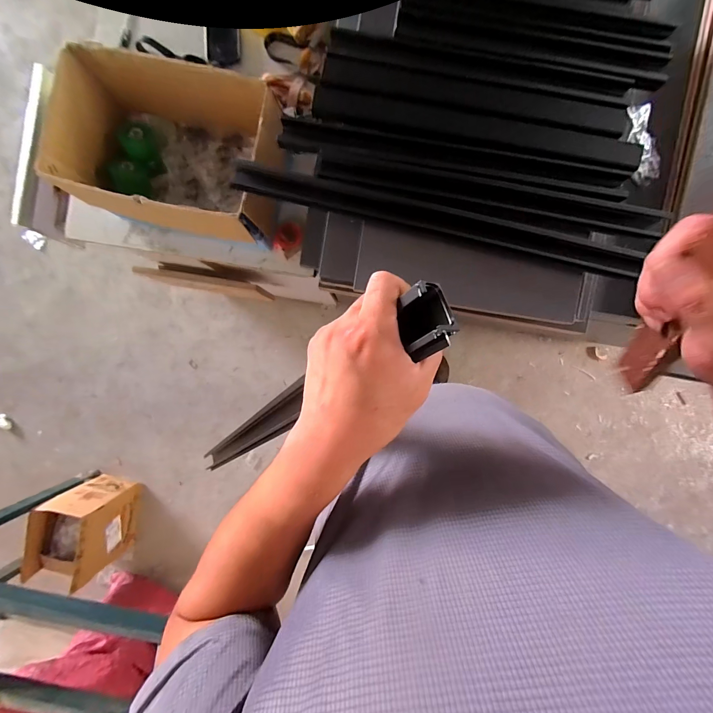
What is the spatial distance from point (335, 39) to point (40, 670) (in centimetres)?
184.2

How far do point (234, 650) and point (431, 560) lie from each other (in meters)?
0.17

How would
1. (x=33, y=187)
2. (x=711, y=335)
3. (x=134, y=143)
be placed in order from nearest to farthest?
(x=711, y=335), (x=134, y=143), (x=33, y=187)

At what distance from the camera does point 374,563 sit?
227 mm

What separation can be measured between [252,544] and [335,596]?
0.279 feet

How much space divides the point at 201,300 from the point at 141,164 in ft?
2.70

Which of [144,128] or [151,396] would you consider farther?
[151,396]

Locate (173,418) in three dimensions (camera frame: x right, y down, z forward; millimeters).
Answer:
(-813, 275, 1447)

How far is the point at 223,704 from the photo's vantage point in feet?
0.69

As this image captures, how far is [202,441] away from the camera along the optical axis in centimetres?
147.6

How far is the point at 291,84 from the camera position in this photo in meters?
0.71

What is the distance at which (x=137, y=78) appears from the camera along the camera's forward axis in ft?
1.91

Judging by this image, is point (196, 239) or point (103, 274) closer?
point (196, 239)

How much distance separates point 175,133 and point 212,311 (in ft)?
2.73

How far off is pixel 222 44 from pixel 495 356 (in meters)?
1.35

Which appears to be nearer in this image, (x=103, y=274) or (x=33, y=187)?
(x=33, y=187)

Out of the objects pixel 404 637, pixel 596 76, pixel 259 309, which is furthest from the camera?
pixel 259 309

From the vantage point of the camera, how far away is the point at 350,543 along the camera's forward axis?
0.26 metres

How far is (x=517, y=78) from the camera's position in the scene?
49.5 cm

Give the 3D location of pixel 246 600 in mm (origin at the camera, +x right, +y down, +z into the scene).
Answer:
(-97, 216, 288)

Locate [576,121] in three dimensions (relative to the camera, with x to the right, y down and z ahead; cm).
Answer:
(32.7, -35.0, 48.4)

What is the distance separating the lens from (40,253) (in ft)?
4.79

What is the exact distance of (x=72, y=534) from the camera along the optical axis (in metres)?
1.23
